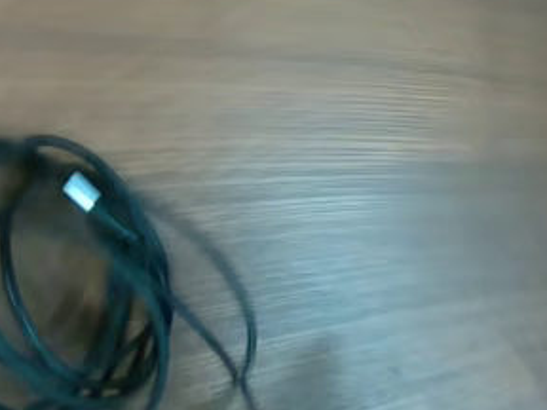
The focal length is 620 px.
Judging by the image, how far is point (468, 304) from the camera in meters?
0.368

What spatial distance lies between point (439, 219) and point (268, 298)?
0.414ft

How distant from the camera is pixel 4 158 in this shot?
0.226 m

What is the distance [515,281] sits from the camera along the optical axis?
15.58 inches

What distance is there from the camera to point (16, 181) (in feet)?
0.748

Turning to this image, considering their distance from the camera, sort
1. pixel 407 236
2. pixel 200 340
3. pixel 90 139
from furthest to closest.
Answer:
pixel 407 236, pixel 200 340, pixel 90 139

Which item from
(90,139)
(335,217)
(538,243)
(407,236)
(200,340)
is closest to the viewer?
(90,139)

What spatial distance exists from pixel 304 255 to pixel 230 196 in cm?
5.0

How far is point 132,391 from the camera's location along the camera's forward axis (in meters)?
0.248

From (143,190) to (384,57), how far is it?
0.530 ft

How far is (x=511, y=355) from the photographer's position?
0.389 meters

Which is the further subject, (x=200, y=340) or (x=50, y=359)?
(x=200, y=340)

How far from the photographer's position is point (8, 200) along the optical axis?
0.226 m

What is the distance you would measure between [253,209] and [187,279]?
0.151 ft

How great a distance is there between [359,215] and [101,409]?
159mm

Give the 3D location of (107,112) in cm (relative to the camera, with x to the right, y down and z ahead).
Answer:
(-6.7, -3.7, 25.0)

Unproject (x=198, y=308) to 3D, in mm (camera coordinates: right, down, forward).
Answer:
(-33, 45, 267)

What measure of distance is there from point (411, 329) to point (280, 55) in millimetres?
163

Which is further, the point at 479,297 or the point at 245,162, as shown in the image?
the point at 479,297

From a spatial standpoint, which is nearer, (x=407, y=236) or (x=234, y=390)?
(x=234, y=390)

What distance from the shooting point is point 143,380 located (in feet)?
0.823

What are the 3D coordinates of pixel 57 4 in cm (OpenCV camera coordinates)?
(-8.5, -7.9, 24.1)

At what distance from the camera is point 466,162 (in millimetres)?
375
